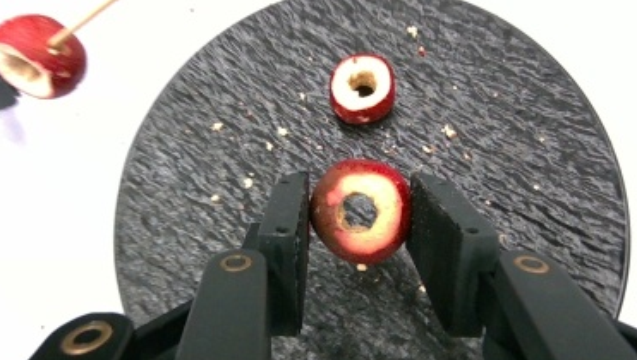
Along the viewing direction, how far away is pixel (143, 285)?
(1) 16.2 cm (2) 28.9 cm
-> (1) 16.2 cm
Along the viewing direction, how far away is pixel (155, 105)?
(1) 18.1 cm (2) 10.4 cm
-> (1) 18.1 cm
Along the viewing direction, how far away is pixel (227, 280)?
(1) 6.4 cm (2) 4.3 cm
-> (1) 6.4 cm
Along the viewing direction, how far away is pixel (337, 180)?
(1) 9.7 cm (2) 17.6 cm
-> (1) 9.7 cm
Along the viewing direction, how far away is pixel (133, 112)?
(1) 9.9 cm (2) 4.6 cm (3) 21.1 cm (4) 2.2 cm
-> (3) 21.1 cm
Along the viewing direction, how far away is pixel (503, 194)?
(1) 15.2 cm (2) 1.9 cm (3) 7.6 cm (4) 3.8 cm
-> (1) 15.2 cm
